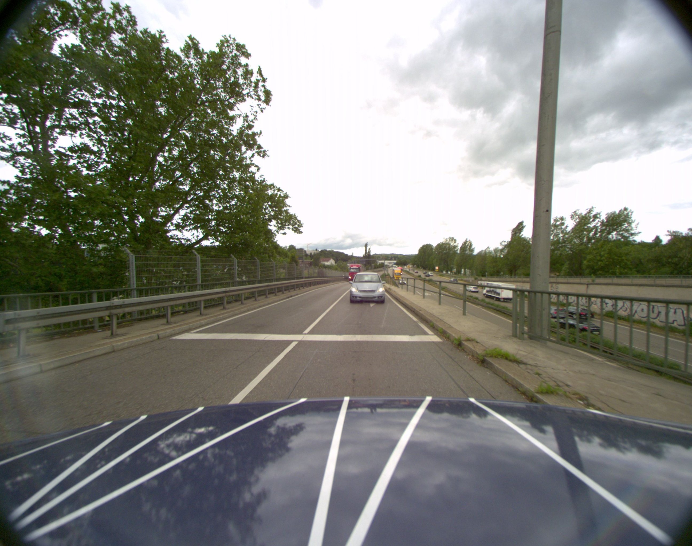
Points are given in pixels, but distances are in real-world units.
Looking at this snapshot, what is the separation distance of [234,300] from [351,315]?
5757 millimetres

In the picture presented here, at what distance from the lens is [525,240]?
2701 inches

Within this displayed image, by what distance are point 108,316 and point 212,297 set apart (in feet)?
10.9

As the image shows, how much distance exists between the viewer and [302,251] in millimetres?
23188

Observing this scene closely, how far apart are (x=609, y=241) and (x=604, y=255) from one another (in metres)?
13.9

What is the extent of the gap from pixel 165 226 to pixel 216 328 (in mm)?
7976

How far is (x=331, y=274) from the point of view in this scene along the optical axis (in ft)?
136

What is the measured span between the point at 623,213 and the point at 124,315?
7931 centimetres

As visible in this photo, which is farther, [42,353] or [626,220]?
[626,220]

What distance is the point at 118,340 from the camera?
5.66 m

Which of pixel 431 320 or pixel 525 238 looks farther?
pixel 525 238

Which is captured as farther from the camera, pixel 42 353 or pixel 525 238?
pixel 525 238

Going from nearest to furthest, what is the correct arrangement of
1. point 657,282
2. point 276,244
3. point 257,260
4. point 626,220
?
1. point 257,260
2. point 276,244
3. point 657,282
4. point 626,220

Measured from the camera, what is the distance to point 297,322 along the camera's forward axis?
8213mm

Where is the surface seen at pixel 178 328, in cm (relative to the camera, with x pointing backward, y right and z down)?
(-686, -476, 149)

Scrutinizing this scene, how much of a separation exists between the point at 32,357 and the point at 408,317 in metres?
9.07

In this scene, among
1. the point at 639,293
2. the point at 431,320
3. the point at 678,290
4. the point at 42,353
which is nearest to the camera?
the point at 42,353

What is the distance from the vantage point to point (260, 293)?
13.9 meters

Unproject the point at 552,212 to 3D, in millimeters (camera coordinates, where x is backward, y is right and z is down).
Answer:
(-4612, 3893, -1204)

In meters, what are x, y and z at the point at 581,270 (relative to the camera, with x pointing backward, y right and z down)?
(-57.21, 55.20, -1.30)

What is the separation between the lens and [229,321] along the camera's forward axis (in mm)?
8268

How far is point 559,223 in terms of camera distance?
194 feet

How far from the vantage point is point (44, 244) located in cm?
673
